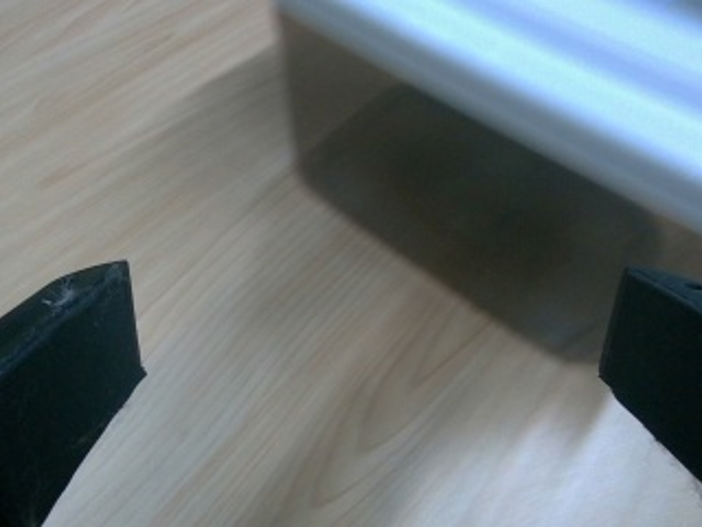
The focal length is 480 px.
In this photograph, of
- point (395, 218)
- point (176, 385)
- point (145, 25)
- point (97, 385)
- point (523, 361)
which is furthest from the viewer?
point (145, 25)

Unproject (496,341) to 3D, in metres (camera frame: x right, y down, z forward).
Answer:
(0.071, 0.038, 0.237)

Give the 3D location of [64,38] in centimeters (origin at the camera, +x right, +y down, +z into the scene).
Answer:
(-20.6, -16.2, 32.9)

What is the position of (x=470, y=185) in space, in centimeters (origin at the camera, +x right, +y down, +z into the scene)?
(7.1, -4.6, 28.8)

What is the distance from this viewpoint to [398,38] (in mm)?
176

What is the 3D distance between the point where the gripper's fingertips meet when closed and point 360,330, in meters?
0.122

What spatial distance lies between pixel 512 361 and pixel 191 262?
0.167 m

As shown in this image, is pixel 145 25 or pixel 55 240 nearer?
pixel 55 240

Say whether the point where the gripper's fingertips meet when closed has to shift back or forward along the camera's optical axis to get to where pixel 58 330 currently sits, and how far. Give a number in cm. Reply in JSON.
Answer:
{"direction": "back", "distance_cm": 5.1}

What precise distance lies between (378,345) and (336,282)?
0.040m

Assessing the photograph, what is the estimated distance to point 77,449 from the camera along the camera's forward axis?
2.63 inches

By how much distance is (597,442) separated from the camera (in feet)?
0.709

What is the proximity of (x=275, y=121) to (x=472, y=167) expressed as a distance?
0.127 m

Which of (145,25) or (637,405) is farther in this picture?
(145,25)

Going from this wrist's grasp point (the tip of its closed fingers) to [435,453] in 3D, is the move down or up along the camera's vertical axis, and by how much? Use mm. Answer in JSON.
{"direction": "down", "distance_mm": 74}

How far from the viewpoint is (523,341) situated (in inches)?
9.37

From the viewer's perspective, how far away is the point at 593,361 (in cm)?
23.6

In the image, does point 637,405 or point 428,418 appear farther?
point 428,418

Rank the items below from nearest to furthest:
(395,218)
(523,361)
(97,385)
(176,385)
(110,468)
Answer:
(97,385) → (110,468) → (176,385) → (523,361) → (395,218)

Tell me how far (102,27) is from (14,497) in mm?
375

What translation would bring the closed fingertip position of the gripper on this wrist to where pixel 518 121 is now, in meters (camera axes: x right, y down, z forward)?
(0.054, -0.056, 0.052)

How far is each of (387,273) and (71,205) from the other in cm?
17.8

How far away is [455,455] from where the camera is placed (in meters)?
0.207

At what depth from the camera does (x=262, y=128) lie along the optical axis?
11.73 inches

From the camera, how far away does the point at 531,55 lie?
16.9 cm

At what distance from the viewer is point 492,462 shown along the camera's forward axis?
0.207m

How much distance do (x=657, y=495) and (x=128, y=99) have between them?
0.355m
